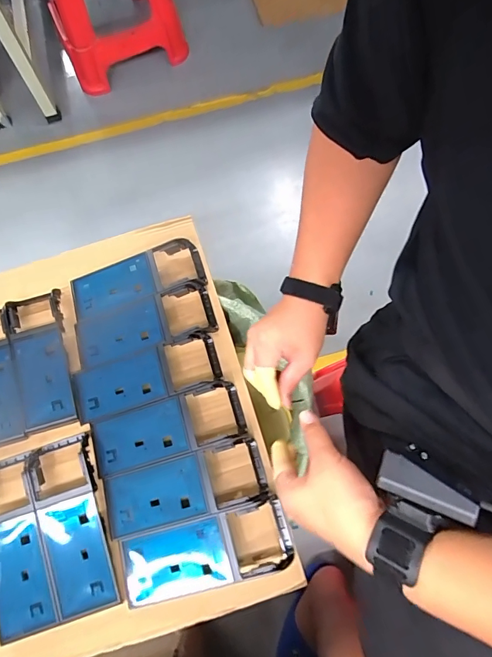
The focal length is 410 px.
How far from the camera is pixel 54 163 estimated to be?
111.7 centimetres

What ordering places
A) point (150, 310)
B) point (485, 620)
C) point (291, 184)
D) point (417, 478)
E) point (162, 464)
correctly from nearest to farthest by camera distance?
point (485, 620)
point (417, 478)
point (162, 464)
point (150, 310)
point (291, 184)

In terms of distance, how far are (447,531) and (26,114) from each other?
151.5 cm

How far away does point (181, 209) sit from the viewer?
116.6 centimetres

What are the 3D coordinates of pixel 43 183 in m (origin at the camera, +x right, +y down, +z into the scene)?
(-0.574, -0.409, 1.094)

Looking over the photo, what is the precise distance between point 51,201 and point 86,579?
949 millimetres

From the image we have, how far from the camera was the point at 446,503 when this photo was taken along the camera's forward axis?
32.0cm

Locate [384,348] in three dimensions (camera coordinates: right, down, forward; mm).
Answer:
(143, 19, 448)

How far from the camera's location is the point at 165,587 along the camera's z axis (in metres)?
0.52

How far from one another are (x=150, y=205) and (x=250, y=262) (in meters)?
0.36

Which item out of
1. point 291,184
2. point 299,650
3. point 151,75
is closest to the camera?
point 299,650

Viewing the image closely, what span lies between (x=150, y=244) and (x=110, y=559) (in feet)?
1.48

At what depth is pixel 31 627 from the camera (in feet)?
1.63

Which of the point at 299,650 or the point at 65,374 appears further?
the point at 299,650

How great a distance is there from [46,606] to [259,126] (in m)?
1.22

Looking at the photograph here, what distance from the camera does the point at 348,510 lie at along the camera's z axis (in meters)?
0.34

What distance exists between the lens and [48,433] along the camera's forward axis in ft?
1.86

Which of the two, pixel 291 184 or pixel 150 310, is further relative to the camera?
pixel 291 184

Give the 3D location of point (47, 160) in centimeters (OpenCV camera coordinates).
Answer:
(-58.5, -49.5, 113.4)

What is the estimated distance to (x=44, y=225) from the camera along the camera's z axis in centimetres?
110.2

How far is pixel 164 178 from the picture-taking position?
1185 millimetres

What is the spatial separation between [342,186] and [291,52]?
1611 mm

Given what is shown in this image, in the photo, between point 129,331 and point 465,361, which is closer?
point 465,361
